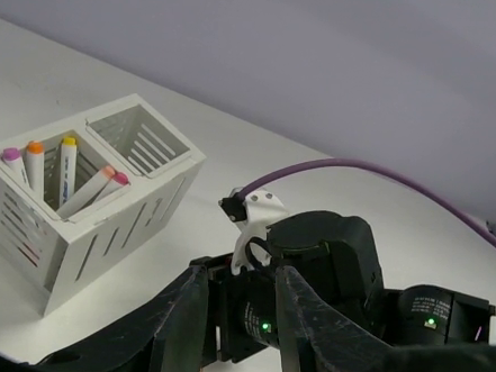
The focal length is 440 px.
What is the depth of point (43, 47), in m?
0.63
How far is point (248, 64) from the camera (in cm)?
72.6
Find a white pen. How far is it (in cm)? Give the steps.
Location: (68, 162)
Edges: (66, 202), (69, 138)
Size in pixels = sqrt((69 - 66)^2 + (202 - 138)^2) = 64 px
Physical size ≈ 6.0 cm
Distance = focal length * physical size / size in pixels = 440 * 6.0 / 64 = 41.2 cm
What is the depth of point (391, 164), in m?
0.92
